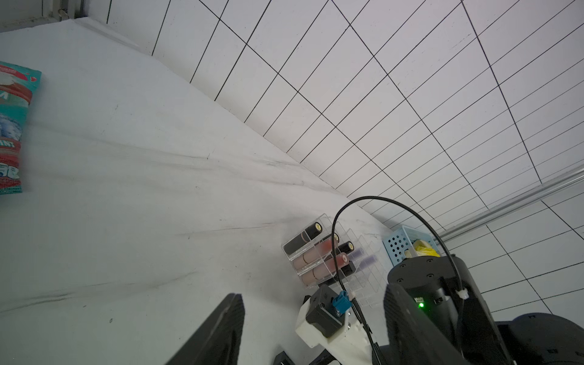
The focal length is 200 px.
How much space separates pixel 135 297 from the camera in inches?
7.89

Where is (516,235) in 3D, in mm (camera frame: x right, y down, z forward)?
(720, 162, 689)

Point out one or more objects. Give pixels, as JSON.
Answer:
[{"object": "clear organizer", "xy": [363, 278]}]

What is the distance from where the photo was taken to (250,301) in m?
0.28

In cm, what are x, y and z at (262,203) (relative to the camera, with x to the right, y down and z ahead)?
(-7.5, 3.5, 39.1)

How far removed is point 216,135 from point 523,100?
726mm

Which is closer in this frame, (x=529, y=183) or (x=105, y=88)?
(x=105, y=88)

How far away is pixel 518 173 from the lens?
651mm

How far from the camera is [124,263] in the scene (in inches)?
8.18

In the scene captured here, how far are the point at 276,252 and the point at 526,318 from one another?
11.51 inches

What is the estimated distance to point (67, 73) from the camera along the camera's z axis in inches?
10.63

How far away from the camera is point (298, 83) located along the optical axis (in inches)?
18.28

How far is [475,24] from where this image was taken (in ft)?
1.34

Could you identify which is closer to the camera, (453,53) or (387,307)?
(387,307)

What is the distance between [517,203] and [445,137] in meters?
0.42

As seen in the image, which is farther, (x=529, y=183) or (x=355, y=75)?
(x=529, y=183)

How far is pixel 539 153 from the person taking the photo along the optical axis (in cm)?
60.5

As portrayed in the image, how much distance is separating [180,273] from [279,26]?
428mm
